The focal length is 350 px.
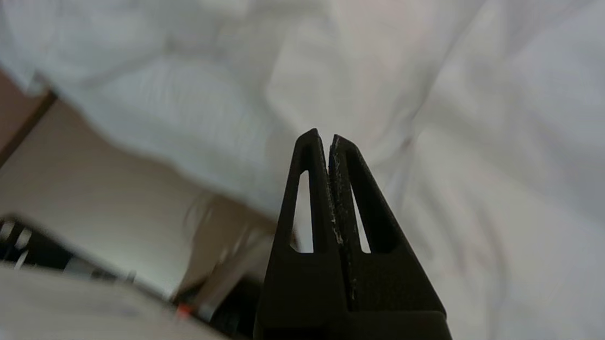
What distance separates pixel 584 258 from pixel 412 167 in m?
0.160

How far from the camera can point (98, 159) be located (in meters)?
1.481

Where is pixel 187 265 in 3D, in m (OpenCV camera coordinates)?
(-0.383, 0.320, 1.174)

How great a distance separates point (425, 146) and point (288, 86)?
16.2cm

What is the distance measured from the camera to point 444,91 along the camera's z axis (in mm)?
348

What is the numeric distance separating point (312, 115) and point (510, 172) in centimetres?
20.8

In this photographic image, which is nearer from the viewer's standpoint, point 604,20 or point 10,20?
point 604,20

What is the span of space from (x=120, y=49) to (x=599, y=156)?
71.9cm

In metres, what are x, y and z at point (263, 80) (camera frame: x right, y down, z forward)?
(-0.045, -0.103, 0.404)

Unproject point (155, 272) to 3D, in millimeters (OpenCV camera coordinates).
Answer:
(-506, 354, 1209)

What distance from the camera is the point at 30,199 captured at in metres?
1.513

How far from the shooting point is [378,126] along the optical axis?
0.401 meters

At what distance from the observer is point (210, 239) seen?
1.169 meters

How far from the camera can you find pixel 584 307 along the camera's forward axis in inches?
11.11

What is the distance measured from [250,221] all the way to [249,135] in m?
0.619

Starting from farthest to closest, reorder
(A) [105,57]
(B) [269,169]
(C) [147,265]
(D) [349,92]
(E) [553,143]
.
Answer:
(C) [147,265], (A) [105,57], (B) [269,169], (D) [349,92], (E) [553,143]

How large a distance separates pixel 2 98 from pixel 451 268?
178.1 centimetres

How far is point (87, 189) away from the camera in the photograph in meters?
1.444

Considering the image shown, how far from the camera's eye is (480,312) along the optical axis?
12.76 inches

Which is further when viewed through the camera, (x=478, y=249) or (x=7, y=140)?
(x=7, y=140)

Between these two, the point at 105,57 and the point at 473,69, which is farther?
the point at 105,57

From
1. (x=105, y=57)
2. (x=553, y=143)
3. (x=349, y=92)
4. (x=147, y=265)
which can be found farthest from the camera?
(x=147, y=265)

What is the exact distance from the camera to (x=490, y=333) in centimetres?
32.5
